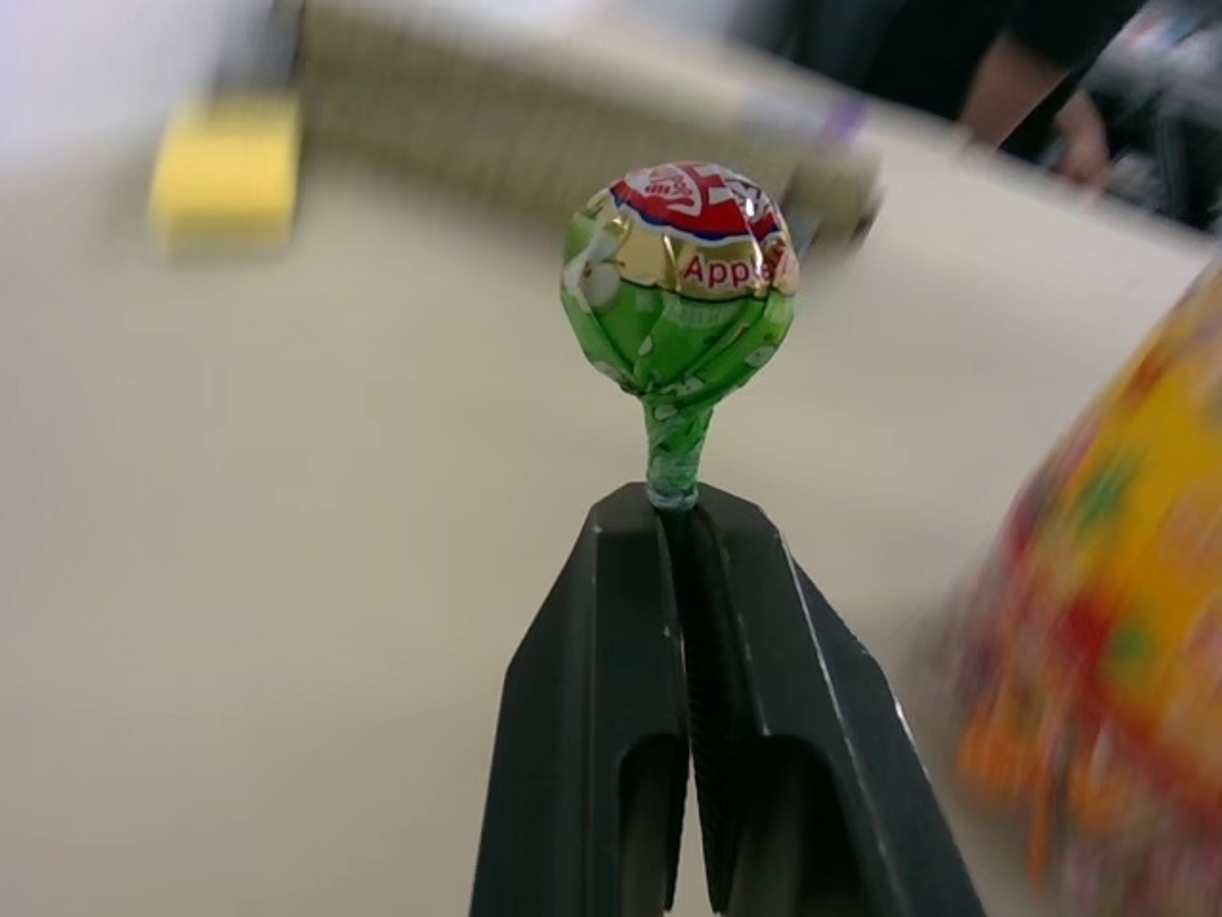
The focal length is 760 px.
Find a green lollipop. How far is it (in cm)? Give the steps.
Pixel: (680, 266)
Endpoints: (597, 369), (797, 278)
Apparent size = √((797 - 597)² + (369 - 278)²) = 220 px
Real size ≈ 2.4 cm
Depth = focal length × real size / apparent size = 760 × 2.4 / 220 = 8.3 cm
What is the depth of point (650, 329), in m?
0.079
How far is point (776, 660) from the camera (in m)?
0.064
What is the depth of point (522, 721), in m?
0.063
